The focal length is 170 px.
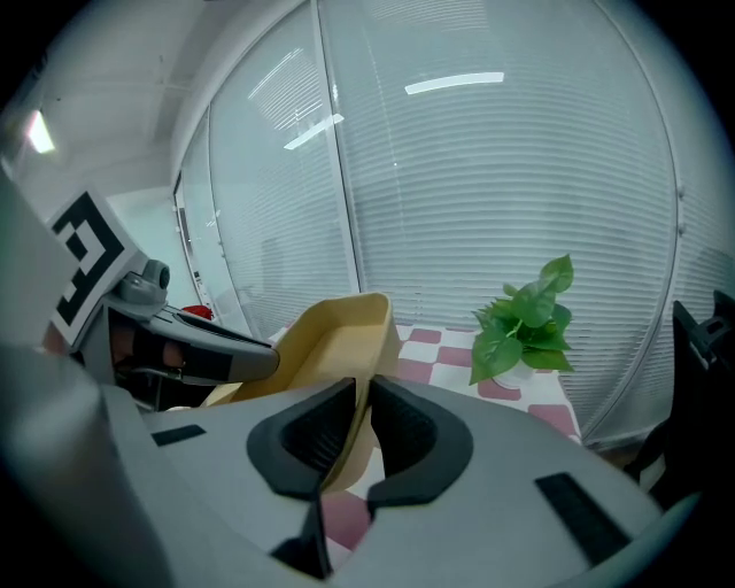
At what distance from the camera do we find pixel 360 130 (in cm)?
41.0

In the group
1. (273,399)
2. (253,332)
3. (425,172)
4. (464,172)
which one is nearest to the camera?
(273,399)

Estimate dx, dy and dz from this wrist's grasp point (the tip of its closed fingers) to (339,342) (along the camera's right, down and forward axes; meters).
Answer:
(-0.022, 0.001, 0.067)

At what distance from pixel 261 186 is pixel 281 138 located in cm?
24.1

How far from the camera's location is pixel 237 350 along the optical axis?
9.8 centimetres

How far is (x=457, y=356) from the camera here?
1.156ft

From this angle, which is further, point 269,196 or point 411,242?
point 269,196

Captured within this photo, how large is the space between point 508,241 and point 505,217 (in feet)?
0.194

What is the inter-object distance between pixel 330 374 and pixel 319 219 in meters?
0.567

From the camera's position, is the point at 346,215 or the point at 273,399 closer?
the point at 273,399

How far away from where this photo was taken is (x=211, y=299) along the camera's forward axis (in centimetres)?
154.8

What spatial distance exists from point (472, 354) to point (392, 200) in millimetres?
429

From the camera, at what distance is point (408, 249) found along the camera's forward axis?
48.4 cm

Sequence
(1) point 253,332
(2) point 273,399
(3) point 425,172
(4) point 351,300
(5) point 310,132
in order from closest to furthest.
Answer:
(2) point 273,399 → (4) point 351,300 → (3) point 425,172 → (5) point 310,132 → (1) point 253,332

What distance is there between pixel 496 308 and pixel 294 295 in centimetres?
78.6

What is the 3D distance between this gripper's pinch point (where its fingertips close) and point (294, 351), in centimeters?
8.5

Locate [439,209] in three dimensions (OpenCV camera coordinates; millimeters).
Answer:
(187, -210, 407)

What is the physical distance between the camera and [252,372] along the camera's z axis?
0.110 metres

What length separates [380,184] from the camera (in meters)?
0.451

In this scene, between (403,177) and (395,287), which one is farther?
(395,287)

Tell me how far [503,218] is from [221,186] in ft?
4.765

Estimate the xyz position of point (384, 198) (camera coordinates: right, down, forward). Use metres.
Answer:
(0.049, -0.265, 0.462)

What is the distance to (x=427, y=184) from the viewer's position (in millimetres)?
396

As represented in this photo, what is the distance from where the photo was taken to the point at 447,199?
0.388 meters

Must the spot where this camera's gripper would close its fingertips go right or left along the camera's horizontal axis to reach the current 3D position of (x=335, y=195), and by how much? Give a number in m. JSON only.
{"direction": "left", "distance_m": 0.090}

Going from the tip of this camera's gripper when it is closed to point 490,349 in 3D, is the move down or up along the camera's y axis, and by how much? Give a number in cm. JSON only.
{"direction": "down", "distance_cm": 2.1}

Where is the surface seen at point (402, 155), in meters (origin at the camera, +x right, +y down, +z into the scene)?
(0.096, -0.365, 0.395)
